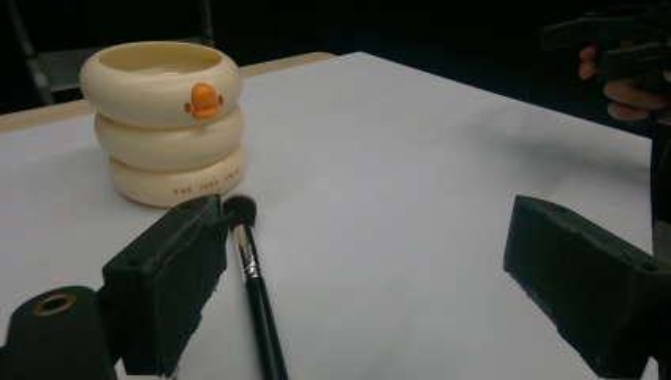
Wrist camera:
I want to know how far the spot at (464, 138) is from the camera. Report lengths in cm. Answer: That's 42.9 cm.
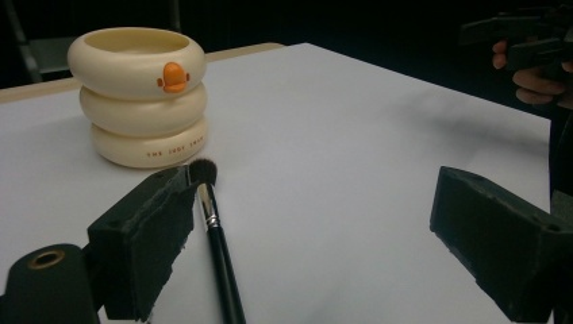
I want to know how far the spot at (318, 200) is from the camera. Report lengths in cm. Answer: That's 26.1 cm.
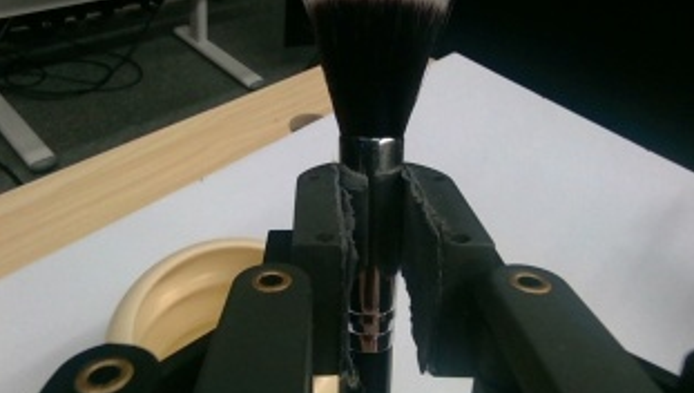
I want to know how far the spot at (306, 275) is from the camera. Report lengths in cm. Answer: That's 6.9 cm.
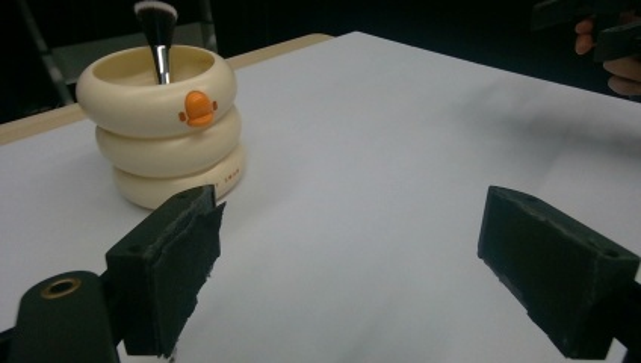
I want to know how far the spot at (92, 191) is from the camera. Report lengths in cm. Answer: That's 26.9 cm.
